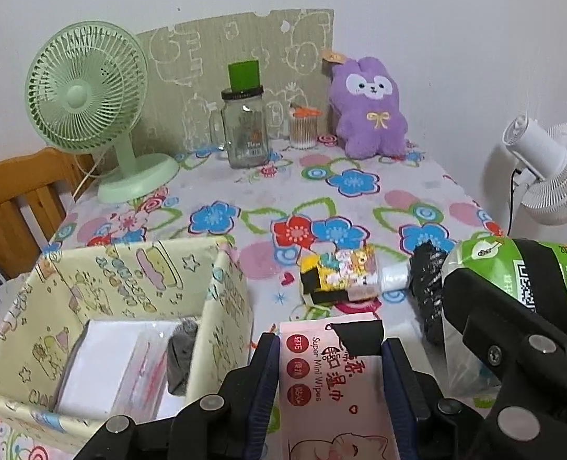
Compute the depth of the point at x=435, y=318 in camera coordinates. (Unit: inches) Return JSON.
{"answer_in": 9.6}
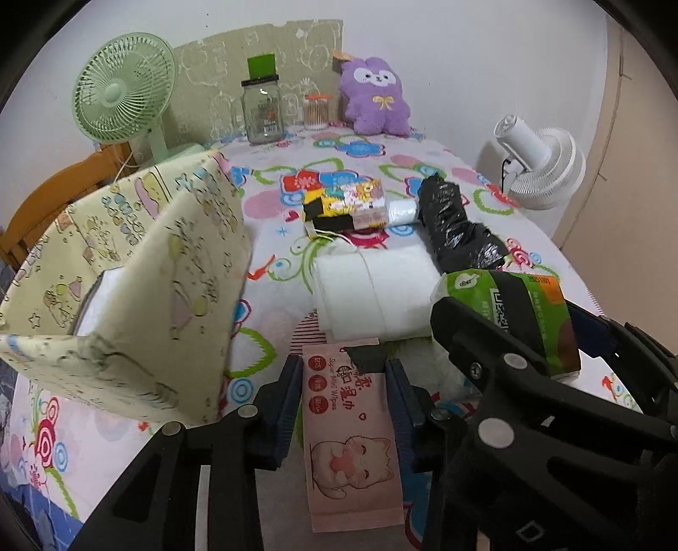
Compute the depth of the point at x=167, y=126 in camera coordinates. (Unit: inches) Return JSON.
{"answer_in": 16.7}
